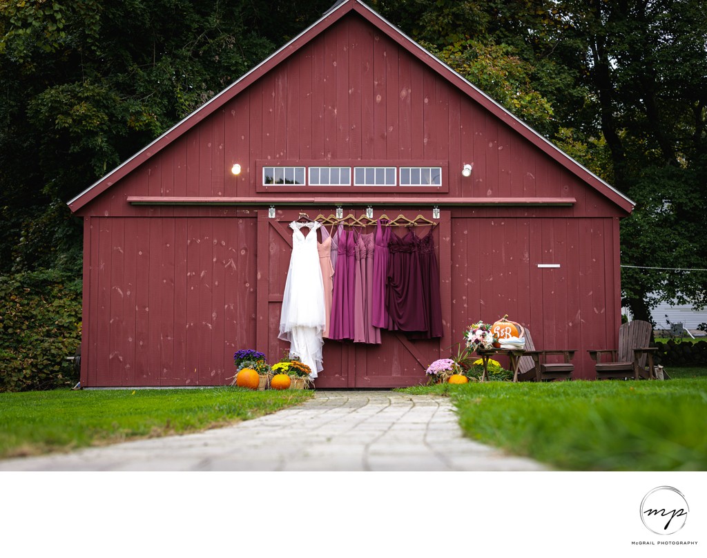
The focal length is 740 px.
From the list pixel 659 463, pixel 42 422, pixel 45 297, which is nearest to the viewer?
pixel 659 463

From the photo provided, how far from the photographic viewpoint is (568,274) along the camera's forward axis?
11227 mm

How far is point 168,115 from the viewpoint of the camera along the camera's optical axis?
1511 cm

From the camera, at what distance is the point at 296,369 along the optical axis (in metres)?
10.1

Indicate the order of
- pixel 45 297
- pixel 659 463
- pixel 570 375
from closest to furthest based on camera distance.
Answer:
pixel 659 463, pixel 570 375, pixel 45 297

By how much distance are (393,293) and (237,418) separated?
617 cm

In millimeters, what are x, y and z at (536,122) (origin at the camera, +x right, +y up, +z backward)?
(3797, 3240, -15398)

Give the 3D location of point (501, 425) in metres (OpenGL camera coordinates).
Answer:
(0.67, -0.66, -3.34)

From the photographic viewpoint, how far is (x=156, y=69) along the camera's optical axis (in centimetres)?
1455

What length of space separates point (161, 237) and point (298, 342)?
265 centimetres

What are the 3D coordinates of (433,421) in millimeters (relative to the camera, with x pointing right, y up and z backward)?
(469, -838, -4371)

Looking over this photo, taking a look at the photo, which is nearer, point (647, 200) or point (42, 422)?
point (42, 422)

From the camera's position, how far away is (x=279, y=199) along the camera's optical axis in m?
11.2

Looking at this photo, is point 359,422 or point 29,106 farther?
point 29,106

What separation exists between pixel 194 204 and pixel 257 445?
27.9ft

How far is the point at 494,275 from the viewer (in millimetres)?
11250

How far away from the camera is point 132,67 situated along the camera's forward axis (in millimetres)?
14828

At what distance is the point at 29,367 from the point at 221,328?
140 inches

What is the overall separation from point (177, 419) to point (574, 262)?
8.14m

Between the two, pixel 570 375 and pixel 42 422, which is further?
pixel 570 375

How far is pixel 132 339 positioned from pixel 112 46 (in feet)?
23.2

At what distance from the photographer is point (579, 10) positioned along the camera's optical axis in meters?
18.5

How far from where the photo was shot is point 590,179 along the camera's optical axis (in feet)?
36.5
